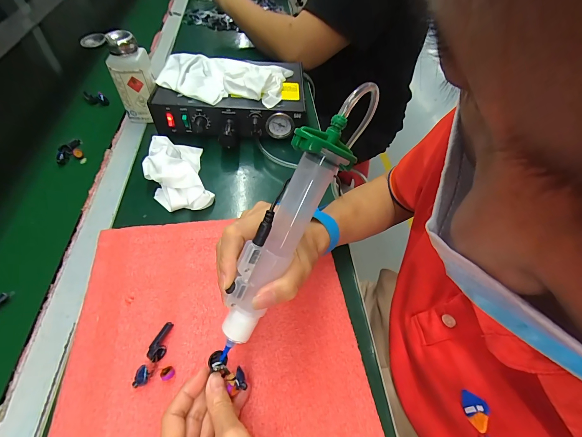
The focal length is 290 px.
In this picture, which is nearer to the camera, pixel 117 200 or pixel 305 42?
pixel 117 200

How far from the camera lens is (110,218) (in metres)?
0.37

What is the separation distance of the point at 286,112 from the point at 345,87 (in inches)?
15.02

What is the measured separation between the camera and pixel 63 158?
1.386 ft

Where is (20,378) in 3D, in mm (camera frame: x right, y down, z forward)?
(-242, 143, 261)

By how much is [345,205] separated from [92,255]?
0.30 meters

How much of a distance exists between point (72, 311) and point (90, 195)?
0.536 ft

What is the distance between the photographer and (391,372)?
347mm

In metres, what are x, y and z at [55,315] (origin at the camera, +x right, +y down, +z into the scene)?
(-0.238, 0.098, 0.296)

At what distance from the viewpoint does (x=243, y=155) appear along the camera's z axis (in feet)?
1.57

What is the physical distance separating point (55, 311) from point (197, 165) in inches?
9.53

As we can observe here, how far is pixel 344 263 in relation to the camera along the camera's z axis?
13.84 inches

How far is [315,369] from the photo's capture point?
10.77 inches

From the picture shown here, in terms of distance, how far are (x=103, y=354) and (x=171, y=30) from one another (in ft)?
2.29

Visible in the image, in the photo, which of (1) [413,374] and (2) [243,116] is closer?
(1) [413,374]

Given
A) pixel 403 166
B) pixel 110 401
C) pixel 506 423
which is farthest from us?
pixel 403 166

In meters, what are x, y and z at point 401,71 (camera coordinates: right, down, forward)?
(0.295, -0.393, 0.781)

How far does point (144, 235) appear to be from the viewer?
0.34 meters

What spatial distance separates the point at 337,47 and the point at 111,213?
0.52m

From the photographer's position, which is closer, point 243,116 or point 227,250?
point 227,250

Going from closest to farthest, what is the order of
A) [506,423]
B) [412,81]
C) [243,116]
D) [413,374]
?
[506,423], [413,374], [243,116], [412,81]

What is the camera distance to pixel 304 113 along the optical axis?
1.455ft

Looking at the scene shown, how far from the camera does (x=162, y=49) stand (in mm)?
650
